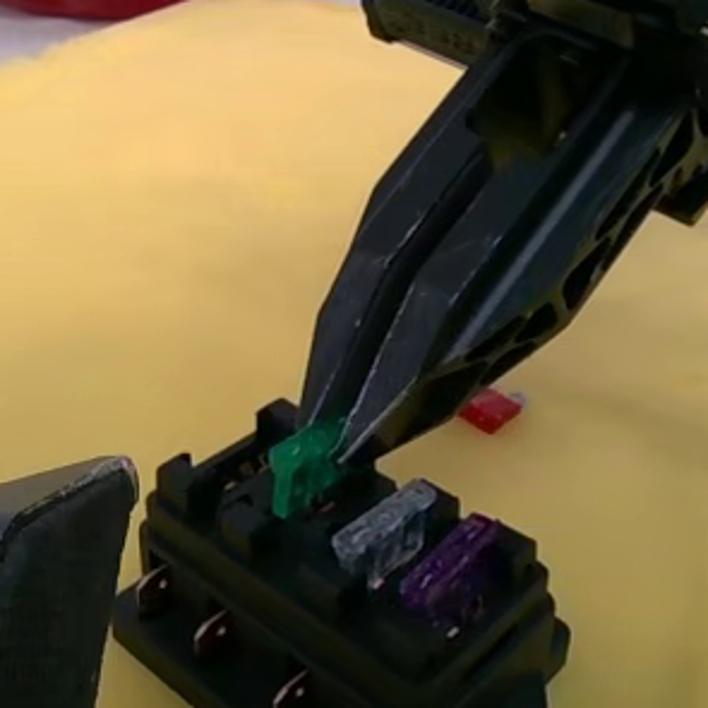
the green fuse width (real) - 11 millimetres
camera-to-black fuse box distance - 145 millimetres
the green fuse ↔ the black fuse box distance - 31 millimetres
